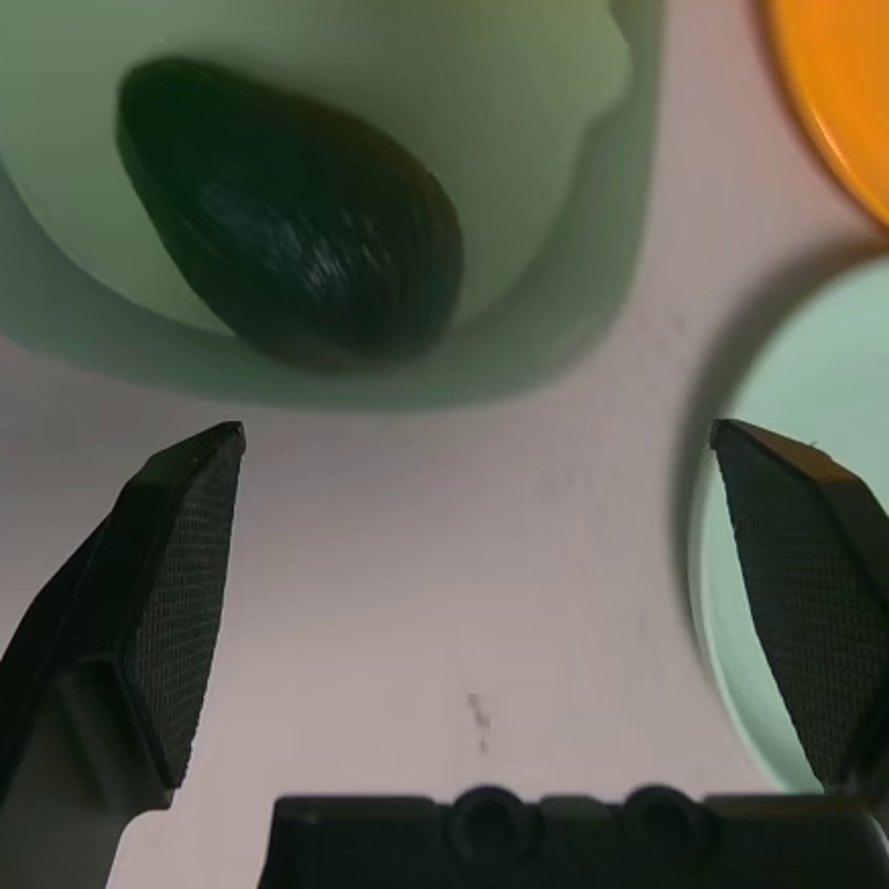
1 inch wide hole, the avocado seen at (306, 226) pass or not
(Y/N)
N.
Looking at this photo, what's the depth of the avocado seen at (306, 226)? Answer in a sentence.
The range from the camera to the avocado seen at (306, 226) is 0.179 meters.
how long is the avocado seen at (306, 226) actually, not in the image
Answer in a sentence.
Measured end to end, the avocado seen at (306, 226) is approximately 0.090 meters.
